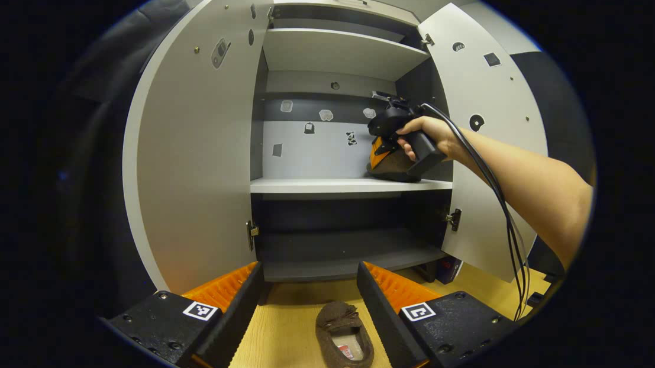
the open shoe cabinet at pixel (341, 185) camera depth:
34 centimeters
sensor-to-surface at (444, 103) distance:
38 centimeters
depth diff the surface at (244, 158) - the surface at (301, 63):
-23 centimeters
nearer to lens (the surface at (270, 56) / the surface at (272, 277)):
The surface at (272, 277)
